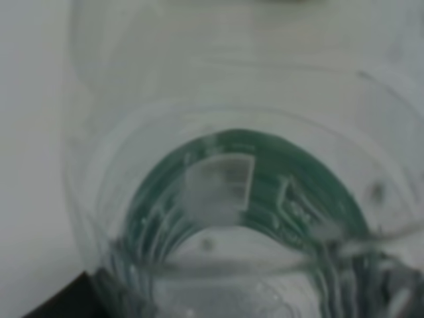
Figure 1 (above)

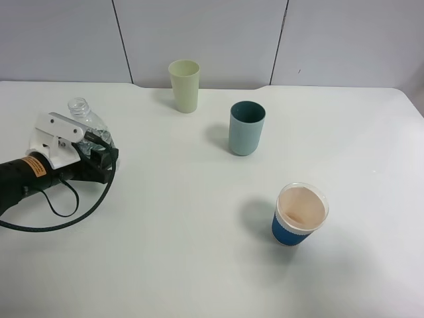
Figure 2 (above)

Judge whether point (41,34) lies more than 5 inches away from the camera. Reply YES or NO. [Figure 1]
YES
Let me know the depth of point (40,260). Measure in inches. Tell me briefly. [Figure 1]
The camera is 5.8 inches from point (40,260).
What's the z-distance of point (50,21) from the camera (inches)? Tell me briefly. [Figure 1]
Roughly 10.5 inches from the viewpoint.
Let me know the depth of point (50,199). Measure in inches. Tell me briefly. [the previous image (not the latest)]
Roughly 6.5 inches.
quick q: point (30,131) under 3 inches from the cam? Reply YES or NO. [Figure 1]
NO
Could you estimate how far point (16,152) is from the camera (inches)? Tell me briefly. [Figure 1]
Around 7.2 inches.
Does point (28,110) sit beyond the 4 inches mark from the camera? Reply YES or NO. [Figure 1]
YES
